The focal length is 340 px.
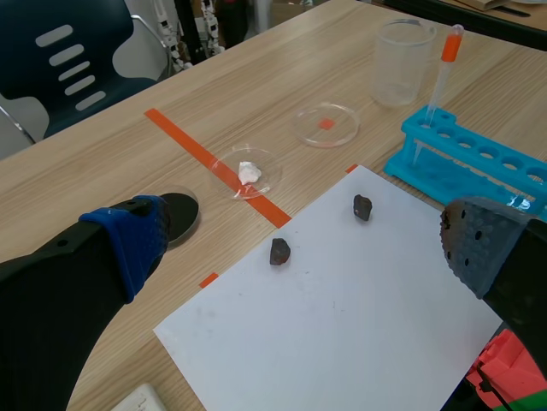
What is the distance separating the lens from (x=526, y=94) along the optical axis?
487 millimetres

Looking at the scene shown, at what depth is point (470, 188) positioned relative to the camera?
364 millimetres

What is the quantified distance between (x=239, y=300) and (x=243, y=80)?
0.402m

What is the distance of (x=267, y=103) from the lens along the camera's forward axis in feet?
1.717

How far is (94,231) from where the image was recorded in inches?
3.17

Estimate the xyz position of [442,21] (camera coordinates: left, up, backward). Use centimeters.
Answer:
(-40.0, 45.7, -80.2)

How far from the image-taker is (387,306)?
304 mm

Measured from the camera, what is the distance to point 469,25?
755mm

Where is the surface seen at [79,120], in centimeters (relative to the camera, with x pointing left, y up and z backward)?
(62.2, 28.9, -105.4)

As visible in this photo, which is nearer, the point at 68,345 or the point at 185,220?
the point at 68,345

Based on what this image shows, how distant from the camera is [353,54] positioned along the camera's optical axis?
0.603m

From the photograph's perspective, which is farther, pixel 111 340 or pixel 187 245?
pixel 187 245

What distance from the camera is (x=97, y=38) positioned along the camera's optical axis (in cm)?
101.4

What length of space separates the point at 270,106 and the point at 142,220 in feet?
1.480

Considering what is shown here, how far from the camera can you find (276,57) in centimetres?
61.5

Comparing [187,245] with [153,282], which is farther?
[187,245]

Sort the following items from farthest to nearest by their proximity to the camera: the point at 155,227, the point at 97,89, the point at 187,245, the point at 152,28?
the point at 152,28 > the point at 97,89 > the point at 187,245 > the point at 155,227

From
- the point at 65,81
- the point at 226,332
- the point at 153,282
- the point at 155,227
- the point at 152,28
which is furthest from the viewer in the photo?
the point at 152,28

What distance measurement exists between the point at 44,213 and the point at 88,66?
2.740ft

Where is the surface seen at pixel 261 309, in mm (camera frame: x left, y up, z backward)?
(14, -90, -310)

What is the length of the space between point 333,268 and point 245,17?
1.832 meters

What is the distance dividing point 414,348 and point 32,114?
3.881ft

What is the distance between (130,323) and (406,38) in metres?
0.486
